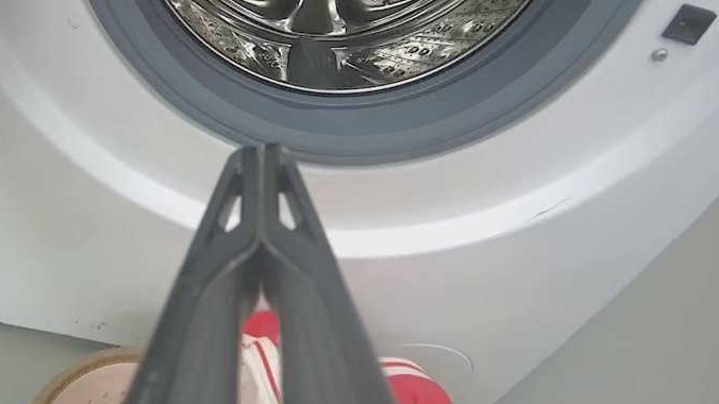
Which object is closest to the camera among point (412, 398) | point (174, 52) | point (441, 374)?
point (174, 52)

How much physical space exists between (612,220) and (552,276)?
0.241 feet

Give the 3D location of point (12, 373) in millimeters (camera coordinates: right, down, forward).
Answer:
(-351, 178, 508)

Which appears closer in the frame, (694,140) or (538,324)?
(694,140)

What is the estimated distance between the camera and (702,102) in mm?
364

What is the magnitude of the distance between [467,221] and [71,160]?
30.7 centimetres

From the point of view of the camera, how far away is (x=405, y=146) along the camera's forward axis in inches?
15.45

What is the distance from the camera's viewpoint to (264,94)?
0.41m

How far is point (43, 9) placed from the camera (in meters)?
0.30

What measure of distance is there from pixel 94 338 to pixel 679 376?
0.77 m

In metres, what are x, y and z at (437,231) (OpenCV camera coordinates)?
(0.060, 0.023, 0.445)

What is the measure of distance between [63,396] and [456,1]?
24.61 inches

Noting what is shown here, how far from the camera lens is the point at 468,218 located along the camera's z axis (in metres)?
0.44

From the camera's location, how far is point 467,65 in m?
0.42

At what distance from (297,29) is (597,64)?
0.47 metres

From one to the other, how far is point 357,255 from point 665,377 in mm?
580

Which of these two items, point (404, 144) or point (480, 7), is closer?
point (404, 144)

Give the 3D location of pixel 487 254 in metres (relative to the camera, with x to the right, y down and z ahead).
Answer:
(0.099, 0.041, 0.449)

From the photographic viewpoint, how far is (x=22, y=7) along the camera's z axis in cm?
29.5

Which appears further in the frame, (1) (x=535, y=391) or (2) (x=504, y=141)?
(1) (x=535, y=391)

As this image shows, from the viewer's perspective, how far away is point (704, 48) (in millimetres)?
350

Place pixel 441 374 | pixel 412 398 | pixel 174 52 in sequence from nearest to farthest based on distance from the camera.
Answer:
1. pixel 174 52
2. pixel 412 398
3. pixel 441 374

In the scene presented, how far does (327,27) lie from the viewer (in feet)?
2.40
